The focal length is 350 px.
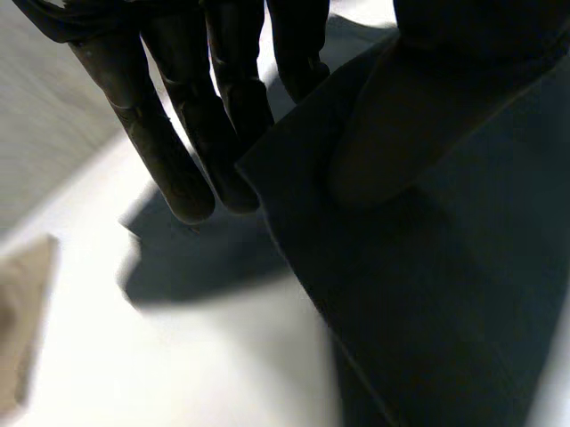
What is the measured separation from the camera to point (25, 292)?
406 millimetres

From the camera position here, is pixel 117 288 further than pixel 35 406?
Yes

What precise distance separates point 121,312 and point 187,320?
8.2 centimetres

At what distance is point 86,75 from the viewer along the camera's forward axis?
67.1 cm

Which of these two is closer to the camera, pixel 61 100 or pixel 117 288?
pixel 117 288

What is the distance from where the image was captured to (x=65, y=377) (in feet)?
0.941

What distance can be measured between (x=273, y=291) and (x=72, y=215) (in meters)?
0.417

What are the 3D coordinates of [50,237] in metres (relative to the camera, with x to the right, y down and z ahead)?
(-0.330, 0.030, 0.486)

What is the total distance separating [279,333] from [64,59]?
26.96 inches

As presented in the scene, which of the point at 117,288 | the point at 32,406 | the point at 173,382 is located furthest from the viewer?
the point at 117,288

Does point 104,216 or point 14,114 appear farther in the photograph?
point 14,114

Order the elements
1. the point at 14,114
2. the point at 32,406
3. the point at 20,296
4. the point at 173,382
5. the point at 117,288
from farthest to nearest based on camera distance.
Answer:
the point at 14,114 > the point at 20,296 > the point at 117,288 > the point at 32,406 > the point at 173,382

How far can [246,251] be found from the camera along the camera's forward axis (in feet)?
0.971

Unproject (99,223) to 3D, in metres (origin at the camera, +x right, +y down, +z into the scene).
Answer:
(-0.246, 0.009, 0.458)

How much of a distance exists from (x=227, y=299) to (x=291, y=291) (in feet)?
0.175

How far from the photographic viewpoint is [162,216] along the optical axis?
1.290 ft

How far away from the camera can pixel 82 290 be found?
36.6 centimetres

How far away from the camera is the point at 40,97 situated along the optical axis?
63.0 cm

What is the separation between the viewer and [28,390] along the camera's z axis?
29.5cm

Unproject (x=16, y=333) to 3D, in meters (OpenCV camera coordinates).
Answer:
(-0.280, 0.122, 0.360)

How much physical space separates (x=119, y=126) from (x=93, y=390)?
0.605 meters

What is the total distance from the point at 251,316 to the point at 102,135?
0.630m

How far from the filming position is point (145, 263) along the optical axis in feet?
1.134
